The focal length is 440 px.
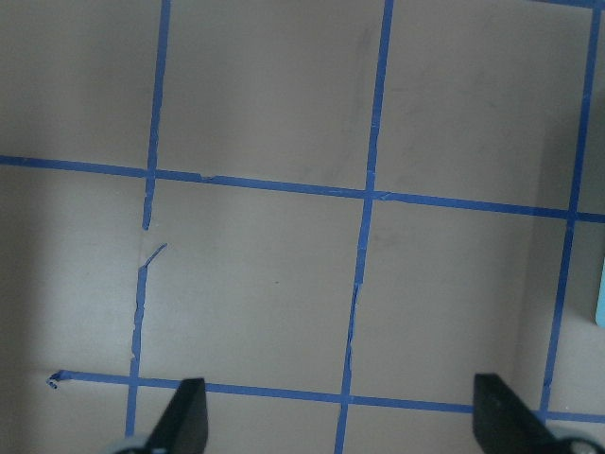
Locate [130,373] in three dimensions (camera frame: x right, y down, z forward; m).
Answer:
(-0.205, 0.172, 0.505)

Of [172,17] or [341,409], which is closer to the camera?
[172,17]

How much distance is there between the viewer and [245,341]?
50.6 cm

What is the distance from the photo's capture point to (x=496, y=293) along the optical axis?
512 mm

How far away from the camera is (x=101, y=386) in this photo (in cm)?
50.5

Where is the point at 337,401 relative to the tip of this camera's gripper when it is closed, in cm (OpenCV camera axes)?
(2.3, 14.9, 35.4)

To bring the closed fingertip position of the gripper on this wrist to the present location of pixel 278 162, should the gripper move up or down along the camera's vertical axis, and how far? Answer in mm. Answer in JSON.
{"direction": "up", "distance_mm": 130}

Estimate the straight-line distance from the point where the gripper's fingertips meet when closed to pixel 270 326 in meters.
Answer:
0.356

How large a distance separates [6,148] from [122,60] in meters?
0.164

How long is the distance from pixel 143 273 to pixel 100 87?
0.213 m

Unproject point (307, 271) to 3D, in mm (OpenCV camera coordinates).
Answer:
(-1, 55, 503)

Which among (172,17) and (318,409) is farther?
(318,409)

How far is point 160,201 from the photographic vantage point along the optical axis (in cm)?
49.3

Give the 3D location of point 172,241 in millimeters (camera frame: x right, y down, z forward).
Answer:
(-154, 20, 496)

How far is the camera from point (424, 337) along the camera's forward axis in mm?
512

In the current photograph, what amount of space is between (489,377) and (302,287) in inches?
14.64

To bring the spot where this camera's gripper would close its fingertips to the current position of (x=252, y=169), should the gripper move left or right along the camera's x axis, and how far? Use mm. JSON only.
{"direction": "left", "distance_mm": 73}

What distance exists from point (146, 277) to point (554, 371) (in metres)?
0.492

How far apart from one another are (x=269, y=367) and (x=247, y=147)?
0.838 ft

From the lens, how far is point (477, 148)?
1.640 ft

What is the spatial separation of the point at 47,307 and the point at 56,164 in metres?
0.164

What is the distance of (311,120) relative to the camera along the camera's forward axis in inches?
19.38

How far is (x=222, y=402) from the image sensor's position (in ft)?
1.674

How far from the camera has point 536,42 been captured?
19.45 inches
